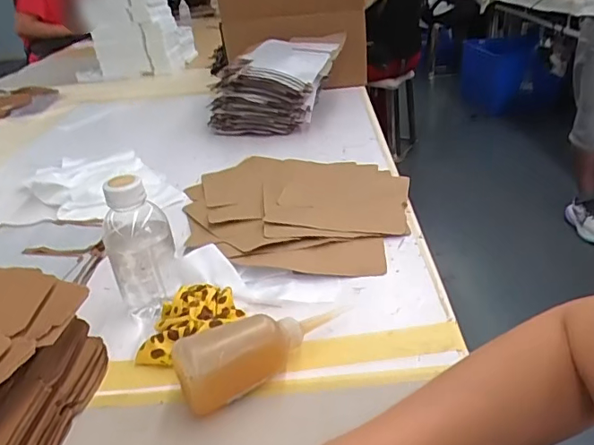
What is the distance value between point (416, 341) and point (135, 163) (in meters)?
0.679

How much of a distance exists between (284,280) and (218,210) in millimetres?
207

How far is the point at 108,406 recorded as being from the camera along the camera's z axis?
18.25 inches

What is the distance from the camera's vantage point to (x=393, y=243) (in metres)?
0.640

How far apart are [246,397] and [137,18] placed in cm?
153.9

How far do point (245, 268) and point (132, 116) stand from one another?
2.421 ft

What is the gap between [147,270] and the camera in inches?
20.84

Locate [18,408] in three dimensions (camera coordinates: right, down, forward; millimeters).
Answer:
(-223, 149, 406)

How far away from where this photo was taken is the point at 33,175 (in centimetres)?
95.7

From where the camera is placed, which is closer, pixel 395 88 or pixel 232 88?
pixel 232 88

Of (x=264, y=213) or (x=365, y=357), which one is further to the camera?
(x=264, y=213)

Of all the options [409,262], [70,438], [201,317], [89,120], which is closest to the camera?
[70,438]

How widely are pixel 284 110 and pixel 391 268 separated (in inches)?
21.98

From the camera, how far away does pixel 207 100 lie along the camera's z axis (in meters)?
1.184

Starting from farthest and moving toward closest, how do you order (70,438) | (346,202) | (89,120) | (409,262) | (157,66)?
1. (157,66)
2. (89,120)
3. (346,202)
4. (409,262)
5. (70,438)

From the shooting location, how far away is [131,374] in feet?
1.648

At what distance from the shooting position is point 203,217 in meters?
0.754

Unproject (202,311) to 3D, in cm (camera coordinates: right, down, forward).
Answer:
(-9.6, 9.0, 51.3)

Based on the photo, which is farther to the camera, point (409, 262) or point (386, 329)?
point (409, 262)

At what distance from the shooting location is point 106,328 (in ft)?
1.856

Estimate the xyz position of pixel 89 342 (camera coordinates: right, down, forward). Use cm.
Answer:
(-20.7, 12.0, 50.6)

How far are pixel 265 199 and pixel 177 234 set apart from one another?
14.1 cm

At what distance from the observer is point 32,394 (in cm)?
42.4
